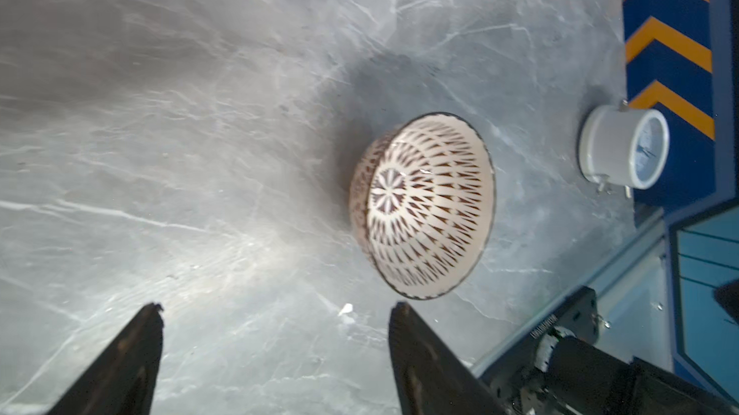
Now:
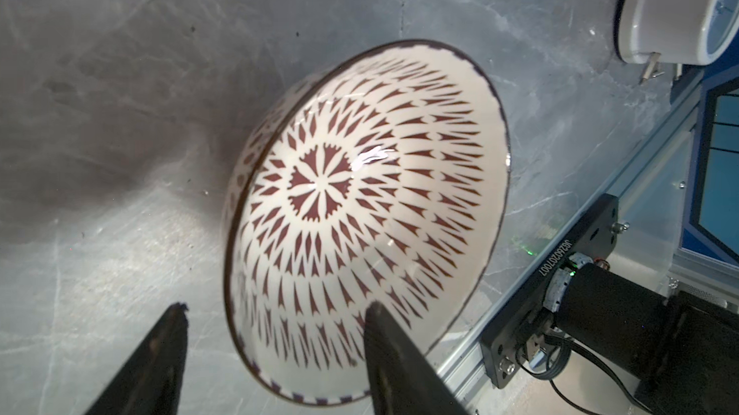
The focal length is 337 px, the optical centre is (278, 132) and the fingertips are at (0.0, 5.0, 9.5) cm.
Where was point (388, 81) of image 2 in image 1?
[433, 137]
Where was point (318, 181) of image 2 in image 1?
[387, 189]
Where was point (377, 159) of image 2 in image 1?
[421, 185]
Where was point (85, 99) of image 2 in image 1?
[292, 116]
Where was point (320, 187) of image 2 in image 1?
[388, 194]
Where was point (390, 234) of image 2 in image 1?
[425, 232]
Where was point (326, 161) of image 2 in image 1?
[393, 179]
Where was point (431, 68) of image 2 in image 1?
[456, 131]
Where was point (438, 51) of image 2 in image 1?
[459, 121]
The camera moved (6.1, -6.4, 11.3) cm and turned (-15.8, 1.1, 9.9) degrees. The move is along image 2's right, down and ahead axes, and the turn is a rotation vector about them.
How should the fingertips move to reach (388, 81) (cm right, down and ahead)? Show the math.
Match in image 1: (433, 137)
Lens distortion: small
With the camera's turn undone = (433, 137) rotated by (15.8, -1.1, -9.9) degrees = (422, 15)
Shift in y = 15 - 81 = -66 px
Pixels from centre = 15 - 132 = -117 px
Depth = (focal length × move down - pixels from centre × move ahead) / shift = (337 × (-6.4) - (-117) × 11.3) / (-66) = (-2156.8 - (-1322.1)) / (-66) = -834.7 / (-66) = 12.6 cm
Right of the camera = (x - centre x) × depth / focal length = (388 - 278) × 12.6 / 337 = 4.1 cm
Down from the camera = (y - centre y) × depth / focal length = (81 - 132) × 12.6 / 337 = -1.9 cm
From the fingertips = (right, down, depth) - fingertips = (4.1, -1.9, 12.6) - (0.0, 5.0, 9.5) = (4.1, -6.9, 3.1) cm
If I closed now, would that point be between the fingertips? no
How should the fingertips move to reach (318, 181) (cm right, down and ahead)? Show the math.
Match in image 1: (387, 189)
Lens distortion: small
With the camera's turn undone = (387, 189) rotated by (15.8, -1.1, -9.9) degrees = (380, 77)
Shift in y = 77 - 181 = -104 px
Pixels from centre = 77 - 132 = -55 px
Depth = (focal length × move down - pixels from centre × move ahead) / shift = (337 × (-6.4) - (-55) × 11.3) / (-104) = (-2156.8 - (-621.5)) / (-104) = -1535.3 / (-104) = 14.8 cm
Right of the camera ≈ 1.7 cm
Down from the camera ≈ 2.0 cm
From the fingertips = (right, down, depth) - fingertips = (1.7, 2.0, 14.8) - (0.0, 5.0, 9.5) = (1.7, -3.0, 5.3) cm
If I closed now, would that point be between the fingertips? no
